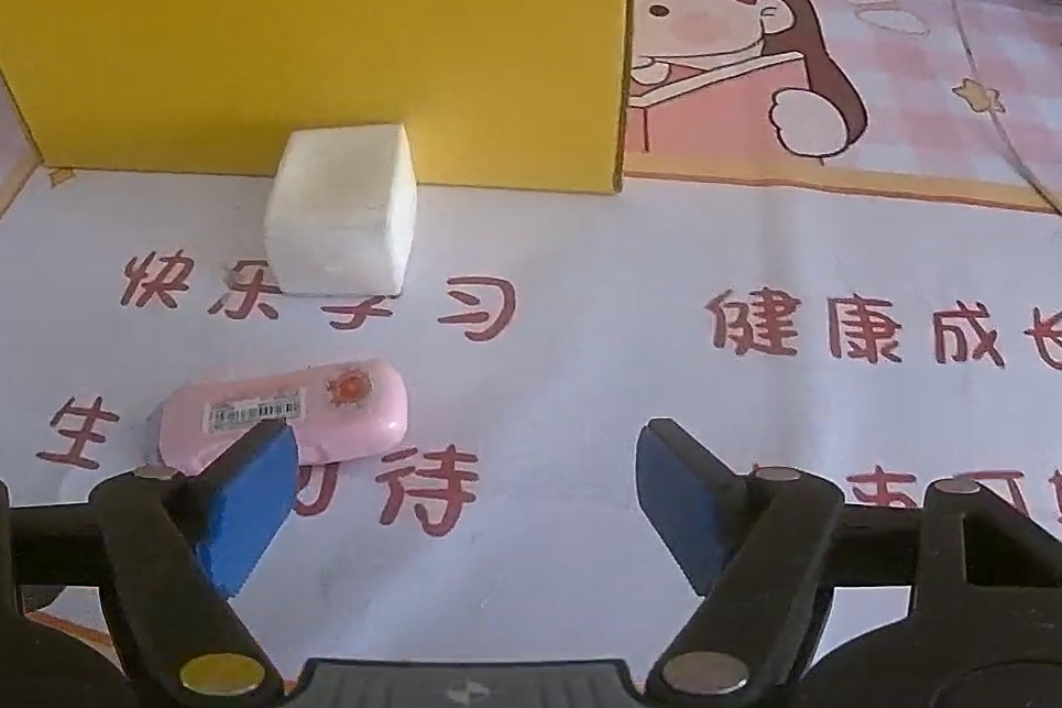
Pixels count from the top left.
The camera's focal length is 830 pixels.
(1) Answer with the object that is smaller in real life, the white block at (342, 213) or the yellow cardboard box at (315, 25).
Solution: the white block
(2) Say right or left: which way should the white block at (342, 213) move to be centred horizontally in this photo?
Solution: right
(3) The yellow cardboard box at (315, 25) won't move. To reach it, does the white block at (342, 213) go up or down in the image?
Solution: up
